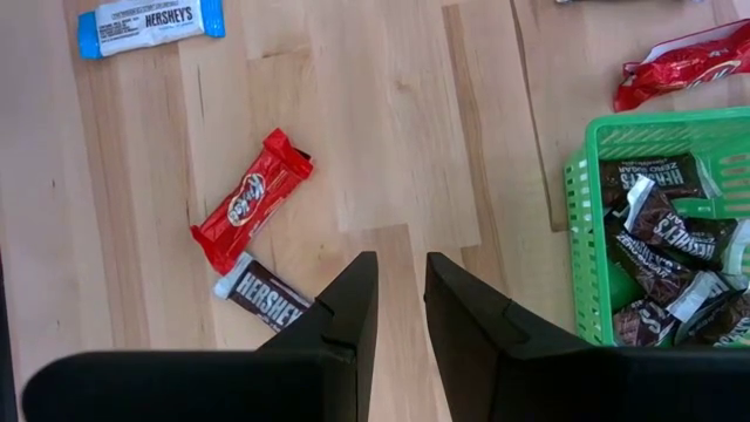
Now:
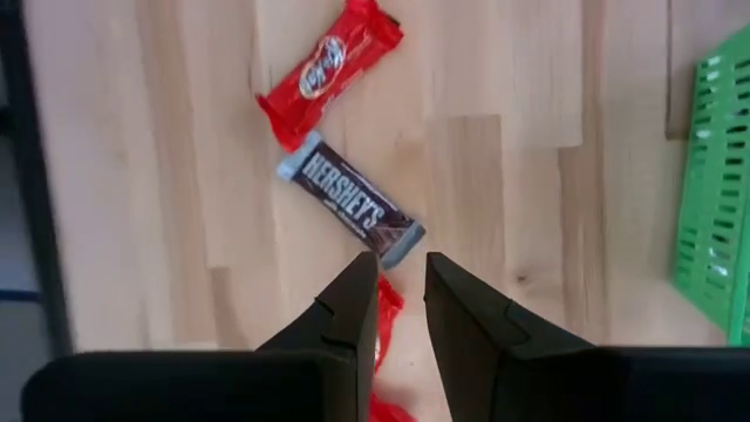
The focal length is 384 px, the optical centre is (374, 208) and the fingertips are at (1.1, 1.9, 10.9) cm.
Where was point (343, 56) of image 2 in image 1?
[264, 188]
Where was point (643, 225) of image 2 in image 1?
[547, 309]
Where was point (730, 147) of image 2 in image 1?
[589, 243]
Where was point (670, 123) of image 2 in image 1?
[553, 217]
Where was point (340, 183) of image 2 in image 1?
[270, 298]
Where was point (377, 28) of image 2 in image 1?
[292, 163]
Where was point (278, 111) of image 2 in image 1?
[211, 240]
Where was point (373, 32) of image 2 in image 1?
[288, 166]
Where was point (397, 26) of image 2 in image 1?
[308, 159]
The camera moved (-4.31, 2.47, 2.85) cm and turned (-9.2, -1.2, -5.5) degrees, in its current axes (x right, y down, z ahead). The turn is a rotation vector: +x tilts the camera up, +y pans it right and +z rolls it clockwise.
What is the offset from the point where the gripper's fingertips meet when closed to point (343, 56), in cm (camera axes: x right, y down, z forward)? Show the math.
Match in image 1: (264, 188)
Lens distortion: small
With the camera's turn undone = (264, 188) rotated by (9.2, 1.2, 5.5) degrees = (276, 115)
Parallax in x = 276 − 343 = -67 px
Pixels from centre = 276 − 374 = -98 px
Depth = (focal length × move right − pixels from centre × move ahead) / parallax = (384 × (-4.31) − (-98) × 2.85) / (-67) = (-1655.04 − (-279.3)) / (-67) = -1375.74 / (-67) = 20.5 cm
Right of the camera = (x − centre x) × depth / focal length = (343 − 374) × 20.5 / 384 = -1.7 cm
Down from the camera = (y − centre y) × depth / focal length = (56 − 208) × 20.5 / 384 = -8.1 cm
Offset = (right, down, depth) − fingertips = (-1.7, -8.1, 20.5) − (1.1, 1.9, 10.9) = (-2.8, -10.0, 9.6) cm
Would the fingertips close on that exact spot? no
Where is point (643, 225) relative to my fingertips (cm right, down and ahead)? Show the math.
Match in image 1: (547, 309)
Lens distortion: small
With the camera's turn undone = (547, 309) rotated by (9.2, 1.2, 5.5) degrees = (544, 262)
Parallax in x = 544 − 643 = -99 px
Pixels from centre = 544 − 374 = 170 px
Depth = (focal length × move right − pixels from centre × move ahead) / parallax = (384 × (-4.31) − 170 × 2.85) / (-99) = (-1655.04 − 484.5) / (-99) = -2139.54 / (-99) = 21.6 cm
Right of the camera ≈ 15.4 cm
Down from the camera ≈ 1.0 cm
Offset = (right, down, depth) − fingertips = (15.4, 1.0, 21.6) − (1.1, 1.9, 10.9) = (14.3, -0.9, 10.7) cm
Would the fingertips close on that exact spot? no
